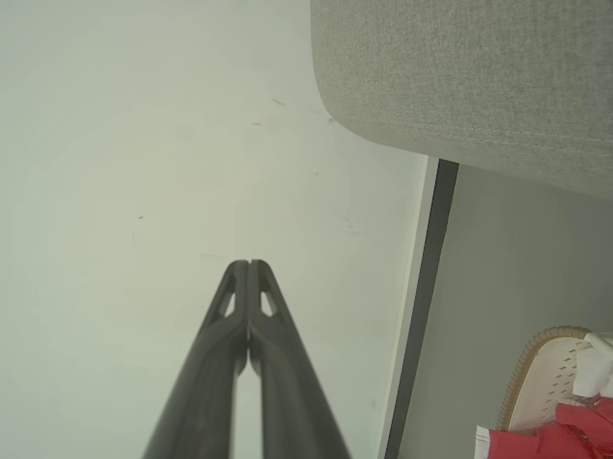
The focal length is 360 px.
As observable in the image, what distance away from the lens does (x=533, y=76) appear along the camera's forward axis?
163 mm

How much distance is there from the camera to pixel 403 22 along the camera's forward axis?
0.23 m

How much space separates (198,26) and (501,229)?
0.58m

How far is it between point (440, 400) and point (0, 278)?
0.93 m

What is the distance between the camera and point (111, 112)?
1.750 feet

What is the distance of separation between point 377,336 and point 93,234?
0.64 metres

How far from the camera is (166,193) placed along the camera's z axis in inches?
23.47

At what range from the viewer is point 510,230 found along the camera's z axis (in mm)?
600

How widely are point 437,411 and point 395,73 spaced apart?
76.5 centimetres

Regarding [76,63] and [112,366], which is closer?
[76,63]

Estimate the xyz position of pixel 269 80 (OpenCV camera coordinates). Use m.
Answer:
(-0.061, -0.238, 0.579)

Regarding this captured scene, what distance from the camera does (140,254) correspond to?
0.62m

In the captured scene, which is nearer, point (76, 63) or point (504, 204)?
point (76, 63)

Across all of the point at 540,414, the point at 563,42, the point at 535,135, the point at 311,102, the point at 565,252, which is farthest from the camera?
the point at 311,102

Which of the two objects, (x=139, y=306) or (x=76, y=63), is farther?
(x=139, y=306)

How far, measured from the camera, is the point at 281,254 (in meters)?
0.69

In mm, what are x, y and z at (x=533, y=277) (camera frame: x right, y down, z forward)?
(342, 74, 559)

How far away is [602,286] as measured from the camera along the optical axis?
1.523 ft

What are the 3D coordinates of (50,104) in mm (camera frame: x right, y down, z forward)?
(-394, -197, 507)

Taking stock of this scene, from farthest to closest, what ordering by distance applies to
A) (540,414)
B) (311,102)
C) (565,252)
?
1. (311,102)
2. (565,252)
3. (540,414)

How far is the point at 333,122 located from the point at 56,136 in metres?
0.46

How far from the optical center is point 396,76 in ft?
0.85

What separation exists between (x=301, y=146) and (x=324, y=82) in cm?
21.8
